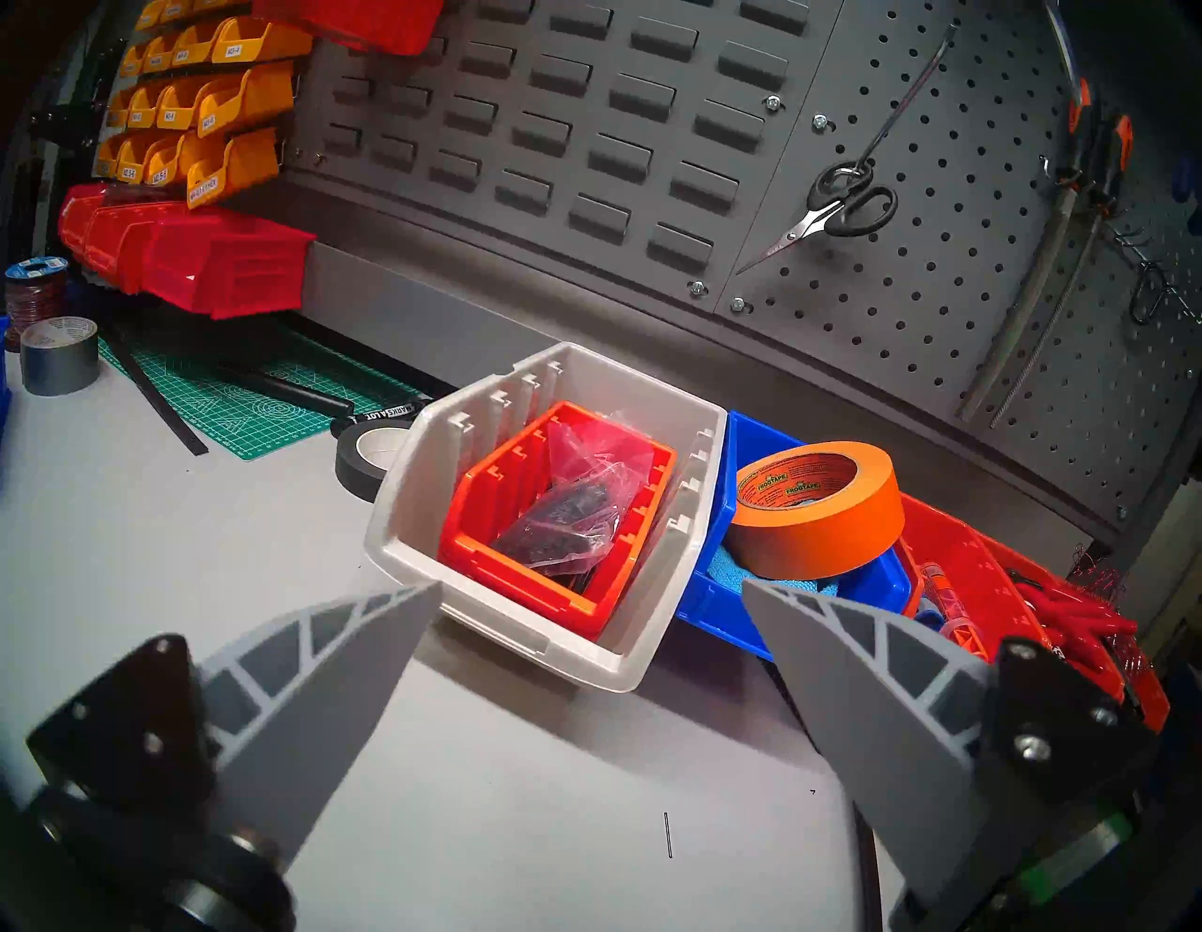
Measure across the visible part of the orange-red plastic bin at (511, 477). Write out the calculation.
Actual size ≈ 10.4 cm
Opposite edges: (468, 470), (642, 549)
Size in the image = √((642 − 468)² + (549 − 470)²) = 191 px
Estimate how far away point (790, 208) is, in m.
0.330
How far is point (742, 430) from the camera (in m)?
0.369
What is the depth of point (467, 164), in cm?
38.2
